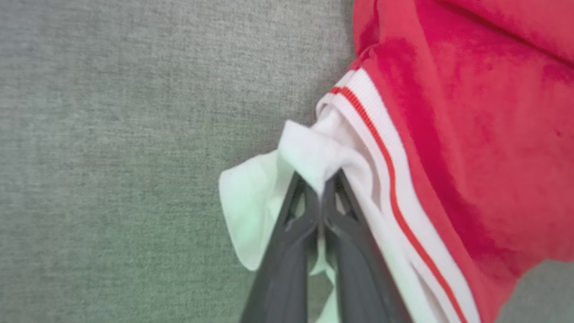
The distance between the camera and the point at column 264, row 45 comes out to 4.7in.
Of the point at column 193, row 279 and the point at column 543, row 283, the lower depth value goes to the point at column 193, row 279.
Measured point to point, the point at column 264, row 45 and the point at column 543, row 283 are 6.9in apart.
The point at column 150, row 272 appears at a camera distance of 4.8in.
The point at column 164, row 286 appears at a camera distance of 4.9in.
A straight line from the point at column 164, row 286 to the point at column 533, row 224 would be 5.8in long.
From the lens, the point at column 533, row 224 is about 5.3in away.
